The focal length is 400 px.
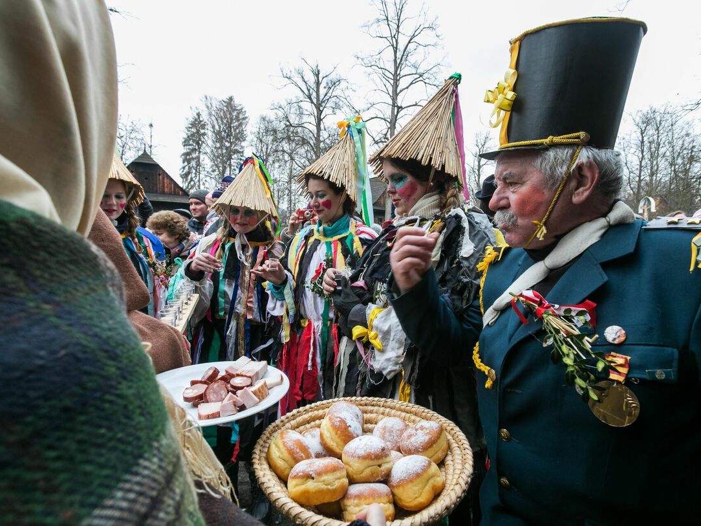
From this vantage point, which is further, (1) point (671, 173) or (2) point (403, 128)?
(1) point (671, 173)

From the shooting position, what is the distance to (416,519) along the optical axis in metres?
1.29

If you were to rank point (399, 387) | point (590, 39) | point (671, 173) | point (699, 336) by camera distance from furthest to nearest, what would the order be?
point (671, 173) > point (399, 387) > point (590, 39) > point (699, 336)

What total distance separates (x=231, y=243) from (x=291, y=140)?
20077mm

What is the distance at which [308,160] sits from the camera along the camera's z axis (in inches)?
940

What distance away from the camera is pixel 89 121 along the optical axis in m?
0.65

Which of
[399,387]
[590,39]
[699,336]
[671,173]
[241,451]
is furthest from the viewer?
[671,173]

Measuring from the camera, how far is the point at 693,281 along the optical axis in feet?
4.05

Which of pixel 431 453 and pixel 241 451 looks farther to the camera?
pixel 241 451

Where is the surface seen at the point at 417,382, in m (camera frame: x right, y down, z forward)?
(0.40, 0.71, 2.33)

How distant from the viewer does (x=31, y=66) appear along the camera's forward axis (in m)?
0.54

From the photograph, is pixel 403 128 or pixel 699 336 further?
pixel 403 128

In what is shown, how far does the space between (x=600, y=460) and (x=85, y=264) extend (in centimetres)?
150

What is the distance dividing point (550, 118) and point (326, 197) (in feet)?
8.46

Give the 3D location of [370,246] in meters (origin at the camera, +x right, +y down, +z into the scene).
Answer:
(0.16, -0.12, 3.04)

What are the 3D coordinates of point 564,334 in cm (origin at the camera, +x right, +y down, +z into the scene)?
(70, 23, 128)

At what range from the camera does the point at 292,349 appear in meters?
3.91

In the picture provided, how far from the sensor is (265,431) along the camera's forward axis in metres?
1.74

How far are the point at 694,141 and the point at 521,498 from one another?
20415mm

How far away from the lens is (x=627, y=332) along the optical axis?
129 centimetres

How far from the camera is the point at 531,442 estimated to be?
4.68 ft

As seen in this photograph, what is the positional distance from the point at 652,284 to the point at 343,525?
1254mm

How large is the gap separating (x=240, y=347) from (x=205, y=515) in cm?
341
